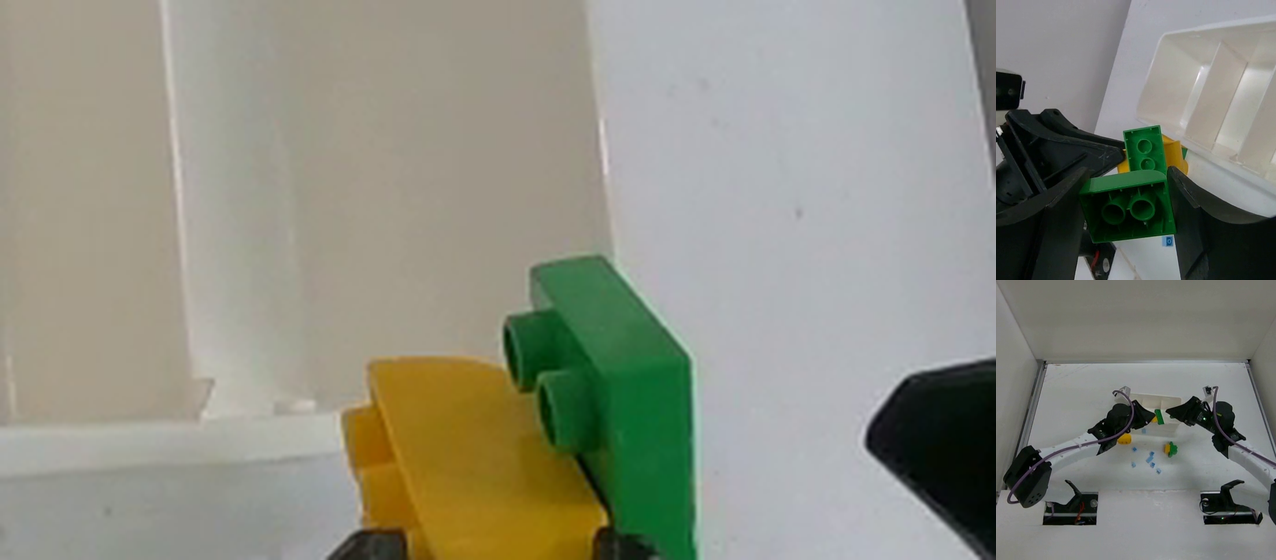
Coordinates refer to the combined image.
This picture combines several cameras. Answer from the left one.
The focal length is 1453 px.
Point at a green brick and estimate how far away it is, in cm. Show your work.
Pixel: (613, 399)
Opposite edges: (577, 458), (691, 374)
Size in pixels = sqrt((691 - 577)^2 + (458 - 374)^2) = 142 px
Real size: about 1.5 cm
Depth = focal length * real size / size in pixels = 1453 * 1.5 / 142 = 15.3 cm
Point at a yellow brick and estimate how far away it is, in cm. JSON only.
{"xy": [479, 479], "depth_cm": 15.6}
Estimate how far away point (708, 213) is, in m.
0.488
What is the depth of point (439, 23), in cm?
31.9
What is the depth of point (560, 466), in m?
0.159
